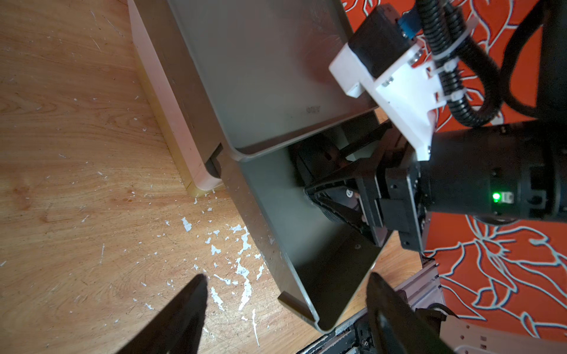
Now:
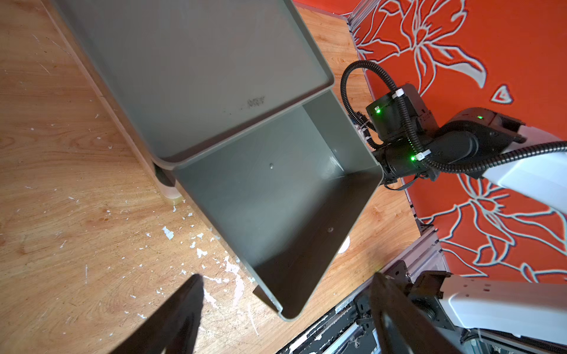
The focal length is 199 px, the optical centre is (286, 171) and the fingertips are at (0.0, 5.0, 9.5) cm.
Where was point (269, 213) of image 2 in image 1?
[300, 220]
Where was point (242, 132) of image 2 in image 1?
[303, 136]
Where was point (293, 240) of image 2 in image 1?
[319, 251]
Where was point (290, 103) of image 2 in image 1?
[342, 116]
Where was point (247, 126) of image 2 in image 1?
[307, 131]
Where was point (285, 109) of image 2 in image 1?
[338, 121]
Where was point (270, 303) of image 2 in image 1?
[306, 311]
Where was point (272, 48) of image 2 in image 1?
[329, 63]
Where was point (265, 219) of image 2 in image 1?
[296, 225]
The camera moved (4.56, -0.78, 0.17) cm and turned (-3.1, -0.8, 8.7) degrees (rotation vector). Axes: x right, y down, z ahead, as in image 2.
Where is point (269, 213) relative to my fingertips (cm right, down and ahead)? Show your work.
In image 1: (300, 220)
Lens distortion: small
Without the rotation = (300, 220) rotated by (3.1, 0.8, -8.7) degrees = (309, 206)
Parallax in x = 309 - 269 = 40 px
Pixels from centre = 309 - 286 = 23 px
Depth = (focal length * move right - pixels from centre * move ahead) / parallax = (199 * 4.56 - 23 * 0.17) / 40 = (907.44 - 3.91) / 40 = 903.53 / 40 = 22.6 cm
Right of the camera ≈ -1.9 cm
Down from the camera ≈ 4.5 cm
Offset = (right, down, depth) - fingertips = (-1.9, 4.5, 22.6) - (0.0, 5.0, 9.5) = (-1.9, -0.5, 13.1) cm
Between the fingers? no
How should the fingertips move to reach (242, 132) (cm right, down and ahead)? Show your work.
In image 1: (303, 136)
Lens distortion: small
Without the rotation = (303, 136) rotated by (3.1, 0.8, -8.7) degrees = (300, 122)
Parallax in x = 300 - 242 = 58 px
Pixels from centre = 300 - 286 = 14 px
Depth = (focal length * move right - pixels from centre * move ahead) / parallax = (199 * 4.56 - 14 * 0.17) / 58 = (907.44 - 2.38) / 58 = 905.06 / 58 = 15.6 cm
Right of the camera ≈ -3.5 cm
Down from the camera ≈ -2.9 cm
Offset = (right, down, depth) - fingertips = (-3.5, -2.9, 15.6) - (0.0, 5.0, 9.5) = (-3.5, -7.9, 6.1) cm
Between the fingers? no
